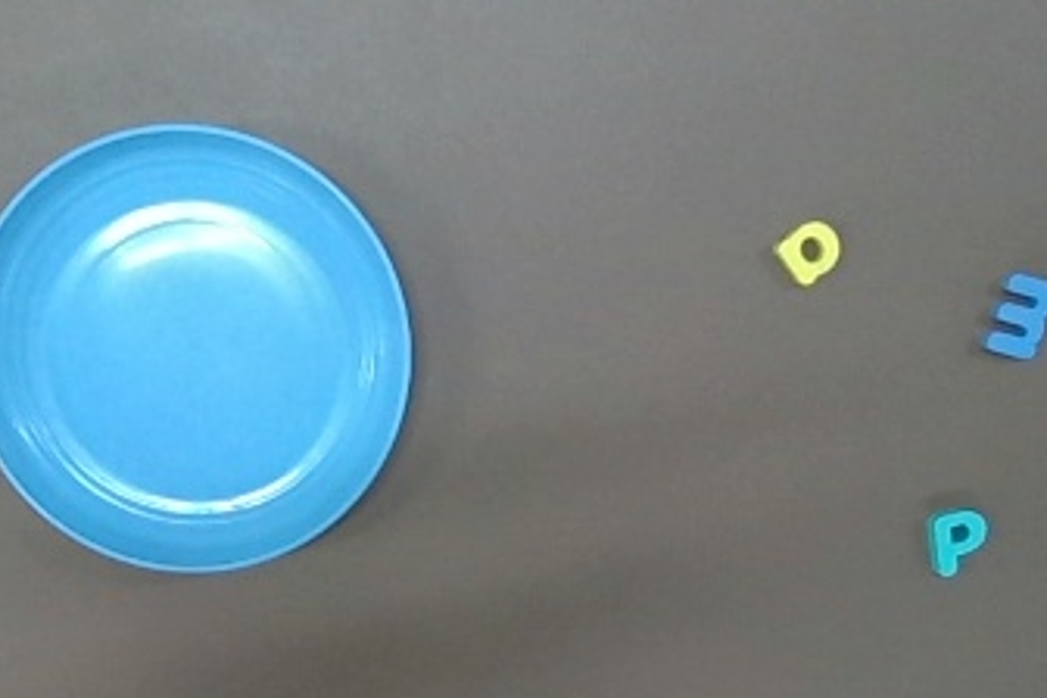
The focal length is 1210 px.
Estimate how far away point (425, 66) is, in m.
0.529
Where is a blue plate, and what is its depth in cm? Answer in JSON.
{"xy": [182, 303], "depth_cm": 54.4}
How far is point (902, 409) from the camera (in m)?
0.570
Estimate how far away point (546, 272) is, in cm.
55.1
